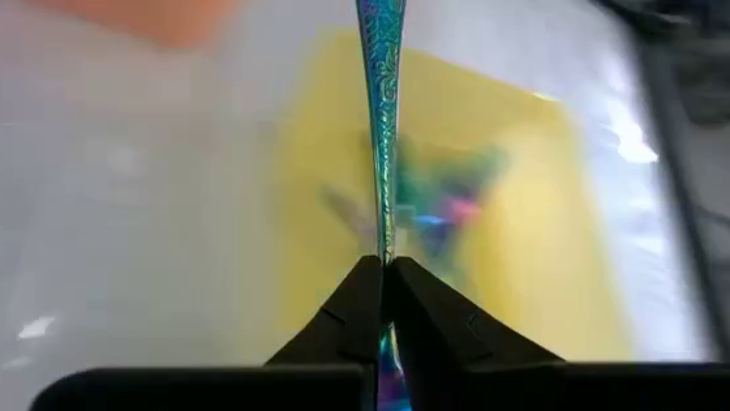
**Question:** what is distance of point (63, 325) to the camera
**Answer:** 155 mm

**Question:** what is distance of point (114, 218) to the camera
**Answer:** 176 mm

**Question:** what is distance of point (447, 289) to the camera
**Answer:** 88 mm

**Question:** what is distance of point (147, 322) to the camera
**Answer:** 170 mm

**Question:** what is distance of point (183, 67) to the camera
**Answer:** 214 mm

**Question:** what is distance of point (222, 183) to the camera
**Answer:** 205 mm

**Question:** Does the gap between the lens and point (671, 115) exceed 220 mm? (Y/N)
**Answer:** Y

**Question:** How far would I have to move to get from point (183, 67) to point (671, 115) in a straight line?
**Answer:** 575 mm

